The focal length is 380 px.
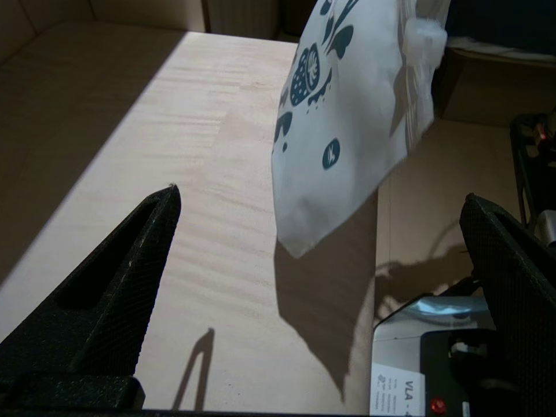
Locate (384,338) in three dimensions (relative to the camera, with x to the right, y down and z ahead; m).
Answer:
(0.208, 0.255, 0.728)

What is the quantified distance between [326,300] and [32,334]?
16.1 centimetres

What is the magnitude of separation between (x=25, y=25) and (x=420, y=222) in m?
1.066

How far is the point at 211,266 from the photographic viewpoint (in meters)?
0.226

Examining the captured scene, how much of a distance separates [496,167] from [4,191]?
144.5cm

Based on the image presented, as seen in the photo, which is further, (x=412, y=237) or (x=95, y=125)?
(x=412, y=237)

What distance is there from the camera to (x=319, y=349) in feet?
0.643

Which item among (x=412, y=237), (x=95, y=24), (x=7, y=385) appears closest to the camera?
(x=7, y=385)

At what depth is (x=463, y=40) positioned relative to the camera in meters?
1.209

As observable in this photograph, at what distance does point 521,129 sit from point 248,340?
0.605 metres

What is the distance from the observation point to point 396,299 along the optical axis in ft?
3.265

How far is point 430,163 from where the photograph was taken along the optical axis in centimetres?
132.8

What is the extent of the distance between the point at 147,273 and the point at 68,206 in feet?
0.612

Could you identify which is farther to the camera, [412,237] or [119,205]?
[412,237]

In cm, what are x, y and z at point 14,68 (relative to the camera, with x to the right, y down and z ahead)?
(-24.6, -13.1, 36.2)

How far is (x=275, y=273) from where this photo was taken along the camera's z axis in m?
0.224

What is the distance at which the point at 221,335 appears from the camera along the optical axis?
0.655 feet

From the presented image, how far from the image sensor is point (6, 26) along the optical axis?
372 millimetres

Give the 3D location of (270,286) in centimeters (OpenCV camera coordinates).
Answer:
(-0.4, 4.5, 21.8)

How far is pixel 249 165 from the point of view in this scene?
281 millimetres

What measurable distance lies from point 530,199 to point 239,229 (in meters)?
0.460

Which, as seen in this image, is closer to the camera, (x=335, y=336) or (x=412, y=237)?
(x=335, y=336)

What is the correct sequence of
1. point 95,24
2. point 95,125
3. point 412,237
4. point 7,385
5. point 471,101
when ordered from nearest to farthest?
1. point 7,385
2. point 95,125
3. point 95,24
4. point 412,237
5. point 471,101
